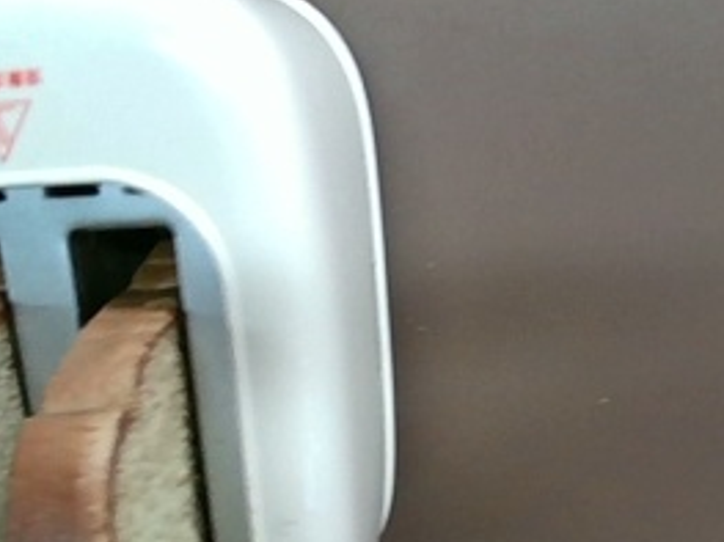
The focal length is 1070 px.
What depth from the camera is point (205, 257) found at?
249mm

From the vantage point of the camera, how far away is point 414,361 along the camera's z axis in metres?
0.417

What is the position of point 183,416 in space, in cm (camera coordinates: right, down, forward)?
(-4.2, 3.5, 25.7)

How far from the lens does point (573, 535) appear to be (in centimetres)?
42.6

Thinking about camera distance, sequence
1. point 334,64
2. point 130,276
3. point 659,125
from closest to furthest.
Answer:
point 130,276, point 334,64, point 659,125

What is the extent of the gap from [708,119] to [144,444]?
258 millimetres

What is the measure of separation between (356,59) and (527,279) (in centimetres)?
10.4

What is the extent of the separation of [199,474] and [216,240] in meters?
0.063

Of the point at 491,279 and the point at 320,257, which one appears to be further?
the point at 491,279

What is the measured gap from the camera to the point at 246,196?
0.803 feet

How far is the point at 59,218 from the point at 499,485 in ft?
0.769

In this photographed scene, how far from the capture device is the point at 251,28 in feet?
0.824

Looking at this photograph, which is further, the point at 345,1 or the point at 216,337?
the point at 345,1

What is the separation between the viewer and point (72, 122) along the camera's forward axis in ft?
0.798

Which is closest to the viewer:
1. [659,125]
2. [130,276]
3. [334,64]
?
[130,276]

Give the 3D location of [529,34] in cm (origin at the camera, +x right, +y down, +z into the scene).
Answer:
(6.2, -8.6, 39.1)

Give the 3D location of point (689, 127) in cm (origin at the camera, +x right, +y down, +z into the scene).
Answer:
(12.2, -5.3, 39.2)

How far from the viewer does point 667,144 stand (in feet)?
1.293

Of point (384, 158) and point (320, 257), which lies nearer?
point (320, 257)

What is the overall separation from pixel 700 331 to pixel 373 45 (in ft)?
0.542

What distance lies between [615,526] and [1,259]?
26.5 cm

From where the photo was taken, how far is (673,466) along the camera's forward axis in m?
0.417

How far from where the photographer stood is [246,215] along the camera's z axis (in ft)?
0.806
